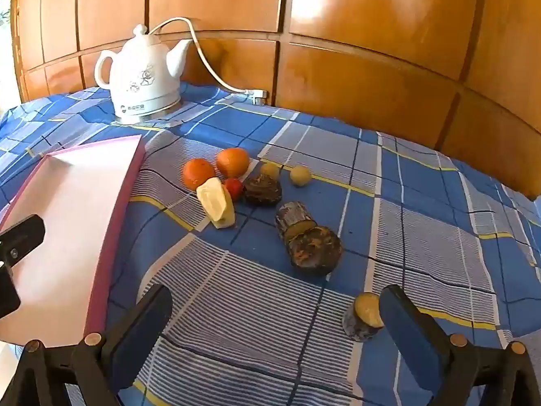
Question: Shifting the small red fruit located at [233, 186] which way, left or right in the camera view, would widen the horizontal gap between it and the dark rotted chunk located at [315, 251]?
Answer: Left.

Question: A list of the two items meant to run from left to right was accidentally written right to left. Which item heads that mistaken list, the small red fruit located at [233, 186] or the dark rotted chunk?
Answer: The dark rotted chunk.

